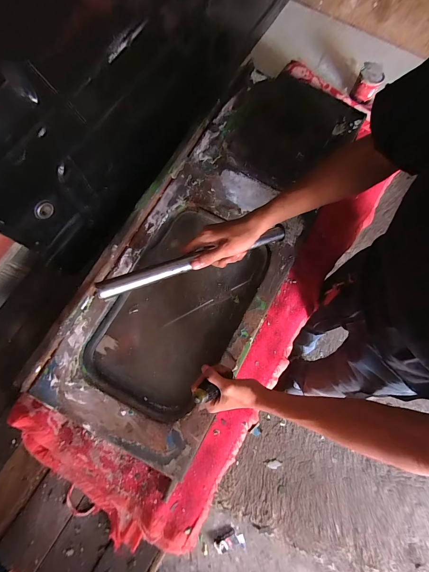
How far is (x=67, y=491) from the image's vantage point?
1.891ft

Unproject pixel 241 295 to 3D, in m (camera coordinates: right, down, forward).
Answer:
(0.065, 0.022, 0.604)

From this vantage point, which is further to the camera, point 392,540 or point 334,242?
point 392,540

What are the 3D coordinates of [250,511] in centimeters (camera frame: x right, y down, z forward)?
(15.9, 96.1, 111.3)

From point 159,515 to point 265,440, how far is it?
2.503 ft

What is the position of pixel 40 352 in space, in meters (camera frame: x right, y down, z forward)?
(-0.348, 0.134, 0.549)

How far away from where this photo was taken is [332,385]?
69.4 cm

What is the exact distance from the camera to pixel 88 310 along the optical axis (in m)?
0.582

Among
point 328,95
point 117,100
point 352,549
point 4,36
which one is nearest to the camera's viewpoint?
point 117,100

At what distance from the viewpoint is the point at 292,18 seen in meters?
0.896

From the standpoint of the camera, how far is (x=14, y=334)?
2.132 ft

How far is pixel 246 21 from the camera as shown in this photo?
745 millimetres

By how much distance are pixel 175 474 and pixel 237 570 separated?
1115mm

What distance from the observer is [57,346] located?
1.845 feet

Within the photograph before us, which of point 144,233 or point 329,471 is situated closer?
point 144,233

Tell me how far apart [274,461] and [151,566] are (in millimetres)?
756

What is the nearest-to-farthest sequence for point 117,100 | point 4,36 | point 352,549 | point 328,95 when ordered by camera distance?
point 117,100 → point 4,36 → point 328,95 → point 352,549

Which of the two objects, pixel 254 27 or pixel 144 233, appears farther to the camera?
pixel 254 27

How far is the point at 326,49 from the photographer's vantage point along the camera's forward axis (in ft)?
2.957

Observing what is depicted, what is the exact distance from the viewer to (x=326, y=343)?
49.78 inches

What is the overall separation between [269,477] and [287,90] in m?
1.454

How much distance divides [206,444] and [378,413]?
368 mm

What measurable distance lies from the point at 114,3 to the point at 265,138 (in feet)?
1.521
